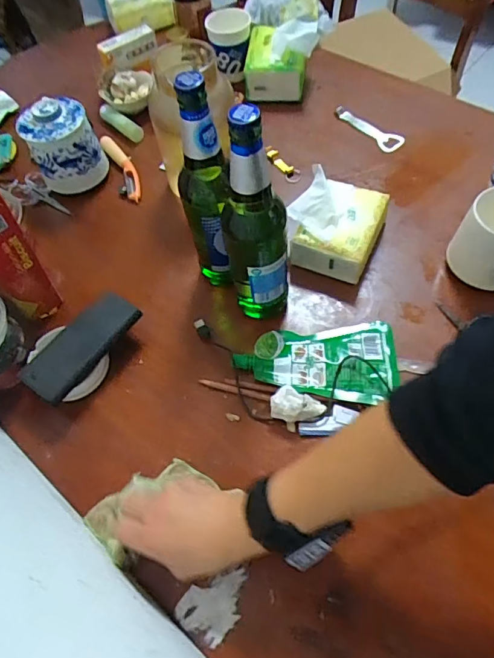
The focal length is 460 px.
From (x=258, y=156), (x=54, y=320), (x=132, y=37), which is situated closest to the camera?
(x=258, y=156)

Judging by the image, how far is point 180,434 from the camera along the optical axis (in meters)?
0.526

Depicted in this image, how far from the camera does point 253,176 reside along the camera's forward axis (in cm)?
41.5

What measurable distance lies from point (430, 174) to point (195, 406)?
1.625 feet

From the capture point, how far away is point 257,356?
0.559 meters

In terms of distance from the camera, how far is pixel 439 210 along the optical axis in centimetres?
65.6

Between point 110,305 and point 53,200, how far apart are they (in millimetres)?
262

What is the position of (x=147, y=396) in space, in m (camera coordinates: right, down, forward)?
(-0.119, 0.081, 0.551)

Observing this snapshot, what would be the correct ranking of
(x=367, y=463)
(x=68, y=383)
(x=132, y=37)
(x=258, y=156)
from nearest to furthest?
(x=367, y=463), (x=258, y=156), (x=68, y=383), (x=132, y=37)

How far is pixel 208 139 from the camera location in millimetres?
445

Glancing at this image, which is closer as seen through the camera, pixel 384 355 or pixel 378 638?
pixel 378 638

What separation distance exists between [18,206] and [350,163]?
0.494 meters

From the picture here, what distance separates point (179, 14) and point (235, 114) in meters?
0.648

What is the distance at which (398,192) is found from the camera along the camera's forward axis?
684 millimetres

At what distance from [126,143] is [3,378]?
17.28 inches

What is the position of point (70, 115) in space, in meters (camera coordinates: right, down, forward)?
(-0.246, -0.298, 0.642)

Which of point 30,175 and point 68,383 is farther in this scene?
point 30,175

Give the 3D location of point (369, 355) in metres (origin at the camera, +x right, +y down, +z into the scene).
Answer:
(0.146, 0.031, 0.546)

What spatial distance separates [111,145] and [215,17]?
0.886 ft

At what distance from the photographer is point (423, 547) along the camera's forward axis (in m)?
0.441

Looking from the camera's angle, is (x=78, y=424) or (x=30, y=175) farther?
(x=30, y=175)

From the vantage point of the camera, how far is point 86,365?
0.530m

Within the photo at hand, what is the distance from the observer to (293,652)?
1.364ft
